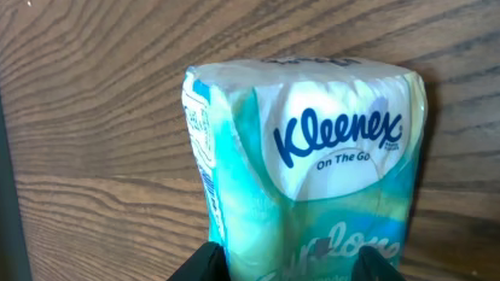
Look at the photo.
Input: distance camera the teal-and-white foil packet at (x=306, y=123)
[A] 7.6 cm
[B] 4.3 cm
[C] 2.4 cm
[D] 1.3 cm
Output: A
